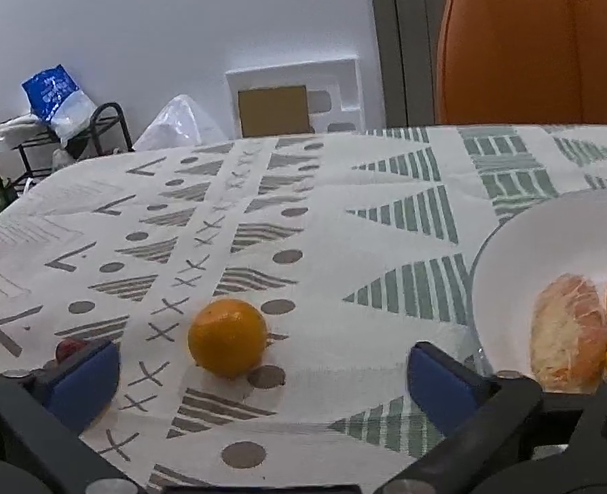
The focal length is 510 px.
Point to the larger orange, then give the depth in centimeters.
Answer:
[227,338], 22.8 centimeters

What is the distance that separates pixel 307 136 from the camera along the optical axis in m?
0.495

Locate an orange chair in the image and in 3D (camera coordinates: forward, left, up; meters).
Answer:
(580,47), at (0.613, -0.406, 0.280)

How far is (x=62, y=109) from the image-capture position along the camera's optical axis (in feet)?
5.515

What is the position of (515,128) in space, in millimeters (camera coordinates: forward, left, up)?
(443, -203, 109)

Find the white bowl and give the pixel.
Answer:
(586,223)

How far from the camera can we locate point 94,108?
177.4cm

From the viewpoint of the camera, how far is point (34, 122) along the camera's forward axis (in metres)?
1.750

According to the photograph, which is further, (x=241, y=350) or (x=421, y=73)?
(x=421, y=73)

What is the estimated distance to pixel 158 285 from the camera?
305 mm

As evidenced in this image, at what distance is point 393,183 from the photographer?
1.235 feet

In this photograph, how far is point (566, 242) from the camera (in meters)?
0.249

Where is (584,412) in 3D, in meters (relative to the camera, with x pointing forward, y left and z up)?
(0.075, -0.049, -0.029)

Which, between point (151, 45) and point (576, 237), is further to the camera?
point (151, 45)

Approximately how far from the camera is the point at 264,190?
40.2 centimetres

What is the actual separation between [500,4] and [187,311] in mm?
582

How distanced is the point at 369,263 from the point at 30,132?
190.0 cm

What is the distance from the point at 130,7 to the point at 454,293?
173.4 cm

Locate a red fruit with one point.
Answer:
(68, 348)

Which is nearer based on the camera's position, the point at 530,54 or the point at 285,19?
the point at 530,54

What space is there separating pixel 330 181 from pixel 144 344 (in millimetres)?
202
